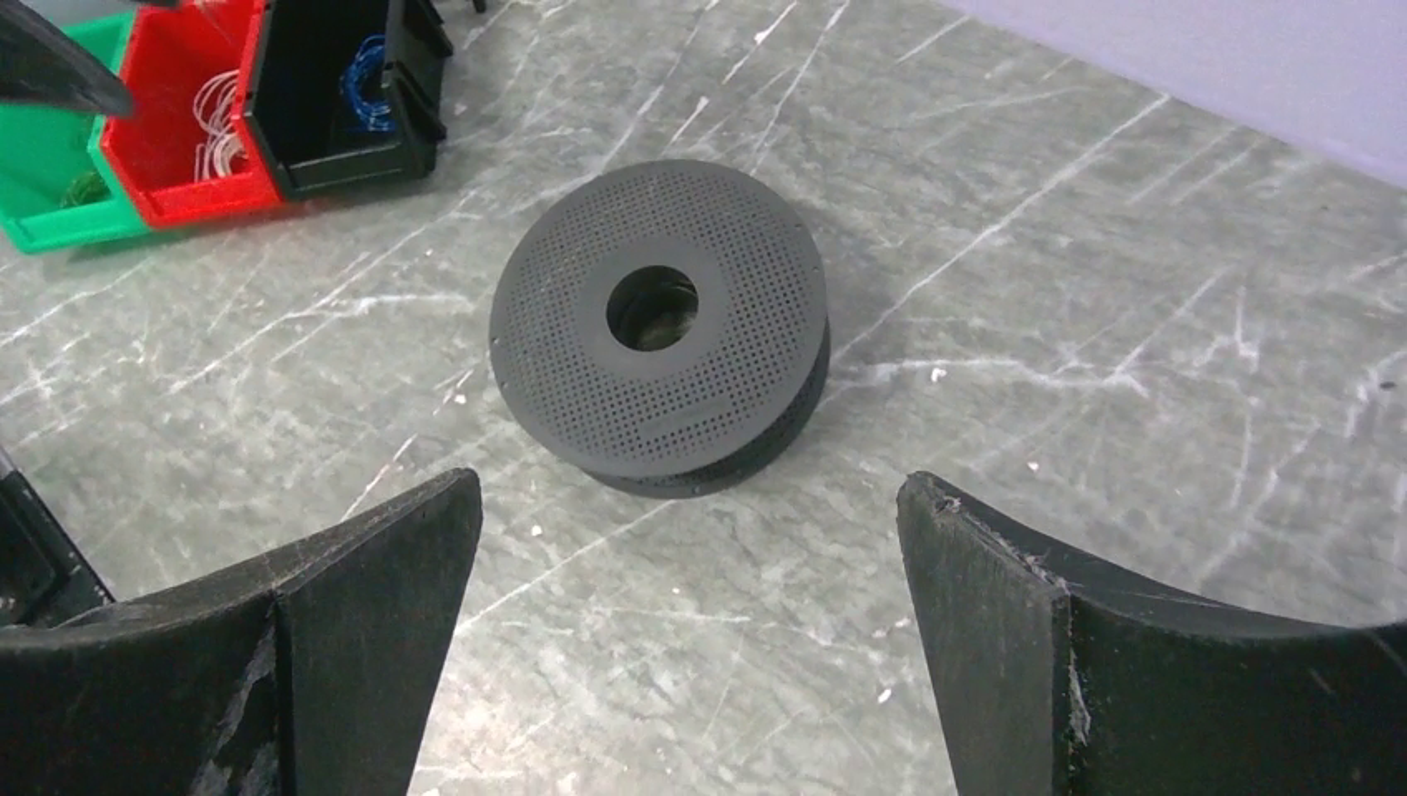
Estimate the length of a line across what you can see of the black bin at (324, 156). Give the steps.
True size: about 13.5 cm
Edges: (248, 100), (438, 100)
Size in the image = 438 - 248 = 190 px
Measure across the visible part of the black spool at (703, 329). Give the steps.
True size: about 19.8 cm
Edges: (491, 329), (828, 329)
Size in the image = 828 - 491 = 337 px
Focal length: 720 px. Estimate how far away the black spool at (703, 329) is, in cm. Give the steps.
Depth = focal length * true size / size in the image = 720 * 19.8 / 337 = 42.3 cm
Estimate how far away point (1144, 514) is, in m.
0.393
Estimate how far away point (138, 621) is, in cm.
7.2
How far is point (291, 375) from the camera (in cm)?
53.0
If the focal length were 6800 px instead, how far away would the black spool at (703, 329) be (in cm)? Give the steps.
Depth = focal length * true size / size in the image = 6800 * 19.8 / 337 = 399.5 cm
